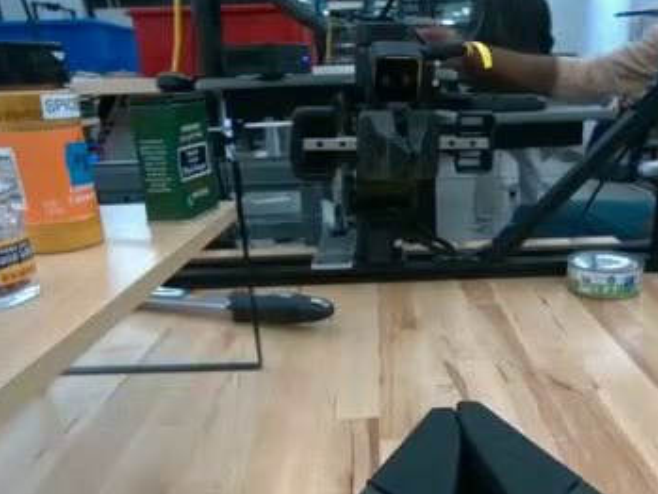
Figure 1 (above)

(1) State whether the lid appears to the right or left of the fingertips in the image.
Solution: left
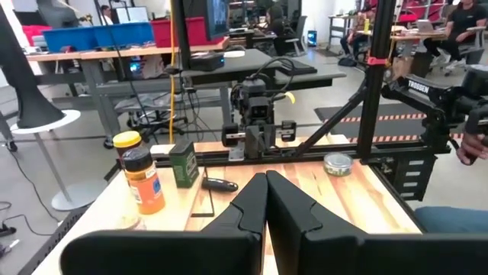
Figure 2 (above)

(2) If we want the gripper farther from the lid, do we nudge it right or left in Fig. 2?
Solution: right
